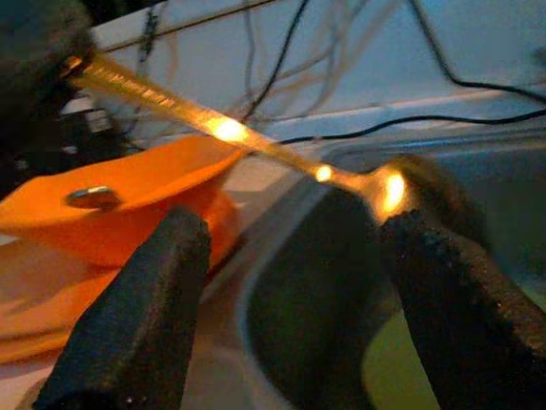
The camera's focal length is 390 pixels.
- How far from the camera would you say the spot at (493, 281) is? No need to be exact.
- 7 cm
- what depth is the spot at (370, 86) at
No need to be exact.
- 49 cm
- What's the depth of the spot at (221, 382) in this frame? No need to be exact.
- 14 cm
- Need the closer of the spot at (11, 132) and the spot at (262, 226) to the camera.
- the spot at (11, 132)
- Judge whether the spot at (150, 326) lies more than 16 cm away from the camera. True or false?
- false
